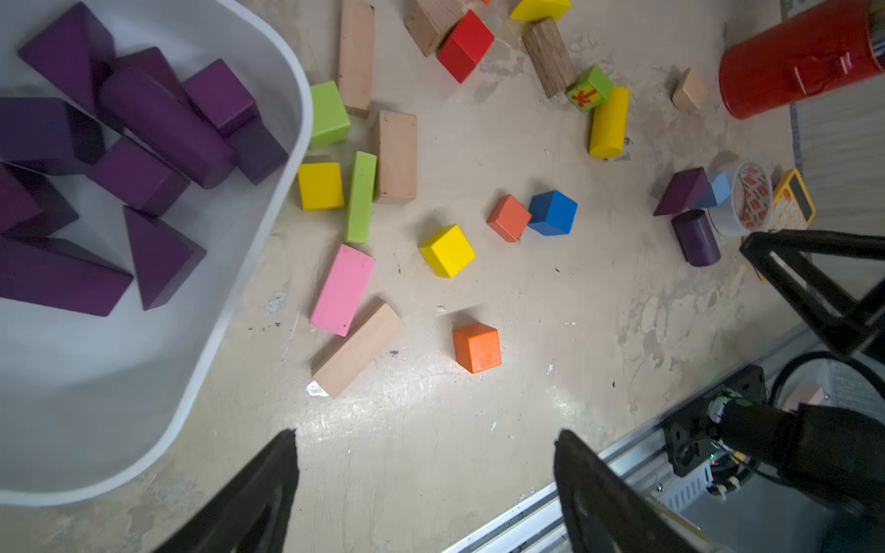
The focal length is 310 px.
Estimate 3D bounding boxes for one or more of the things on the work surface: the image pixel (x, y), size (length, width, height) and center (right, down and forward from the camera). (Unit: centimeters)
yellow block: [448, 251]; [3.2, 3.2, 2.9]; [0.1, -1.9, 25.4] cm
orange cube: [477, 350]; [3.2, 3.0, 2.9]; [2.7, 5.5, 26.9] cm
blue cube: [552, 213]; [3.2, 3.1, 2.9]; [9.9, -5.3, 29.1] cm
wooden block: [543, 42]; [5.8, 2.9, 1.6]; [10.0, -19.1, 29.0] cm

